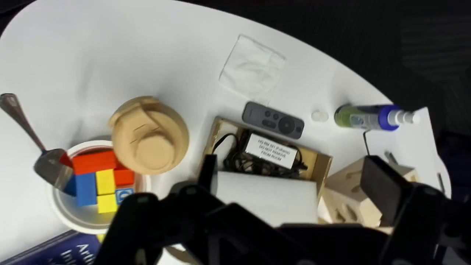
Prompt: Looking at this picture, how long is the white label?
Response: I'd guess 101 millimetres.

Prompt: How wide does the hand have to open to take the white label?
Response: 40 millimetres

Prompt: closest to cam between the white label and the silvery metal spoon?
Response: The nearer one is the silvery metal spoon.

